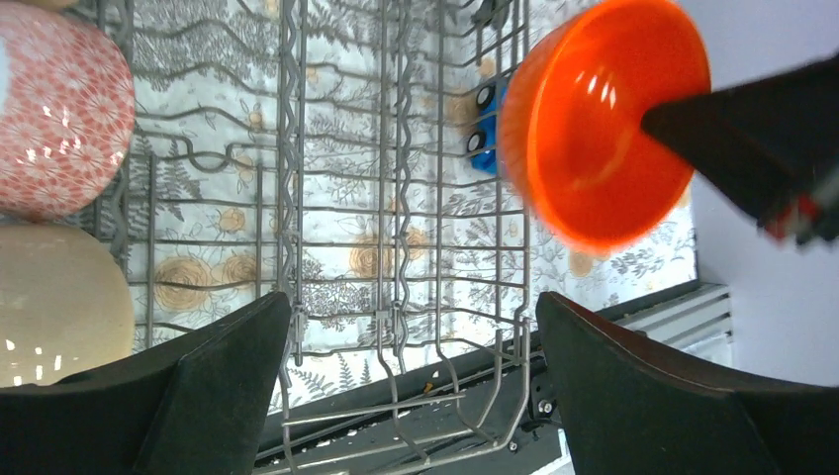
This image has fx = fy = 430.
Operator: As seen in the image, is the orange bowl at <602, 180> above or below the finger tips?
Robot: In the image, the orange bowl at <602, 180> is above the finger tips.
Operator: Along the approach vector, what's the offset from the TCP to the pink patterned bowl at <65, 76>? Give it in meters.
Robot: That'd be 0.107 meters.
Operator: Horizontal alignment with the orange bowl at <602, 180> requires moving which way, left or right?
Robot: My answer: right.
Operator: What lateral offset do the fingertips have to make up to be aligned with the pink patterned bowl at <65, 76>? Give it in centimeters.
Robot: Close to 16.7 centimeters to the left.
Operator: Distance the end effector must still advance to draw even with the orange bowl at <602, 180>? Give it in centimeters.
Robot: Something like 8.8 centimeters.
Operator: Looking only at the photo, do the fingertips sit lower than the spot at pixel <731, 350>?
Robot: No.
